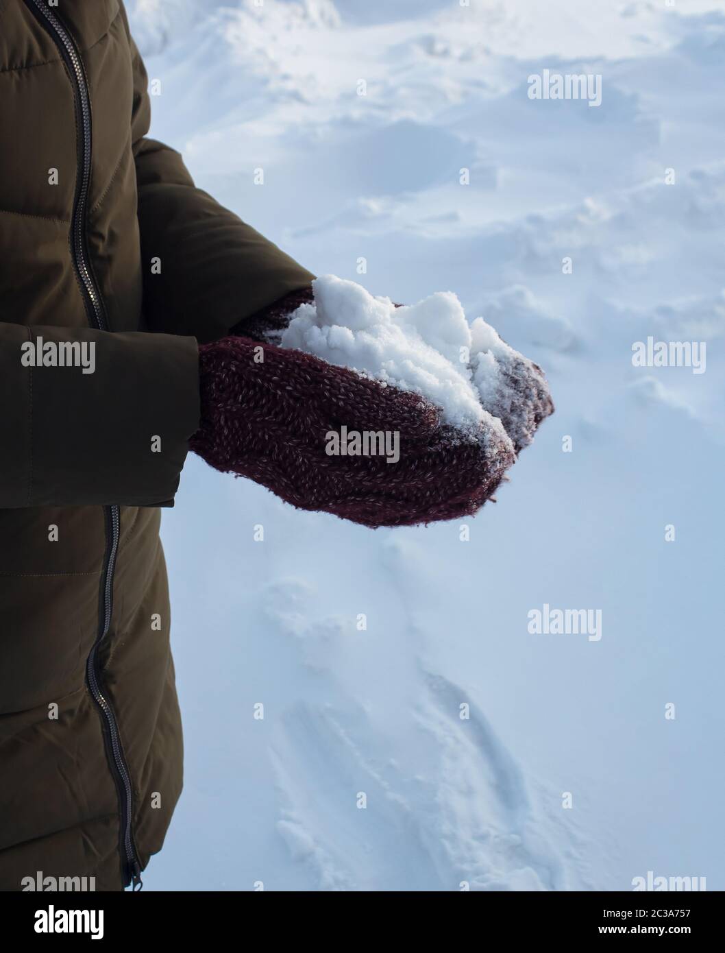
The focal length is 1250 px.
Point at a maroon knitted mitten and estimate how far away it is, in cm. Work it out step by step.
Position in the image: (319, 405)
Opposite edges: (202, 393), (493, 491)
Apparent size = √((493 − 202)² + (491 − 393)²) = 307 px
True size ≈ 19.5 cm
Depth = focal length × true size ÷ apparent size = 1250 × 19.5 ÷ 307 = 79.4 cm
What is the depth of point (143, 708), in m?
1.088
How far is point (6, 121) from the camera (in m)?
0.810
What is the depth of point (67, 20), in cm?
83.8
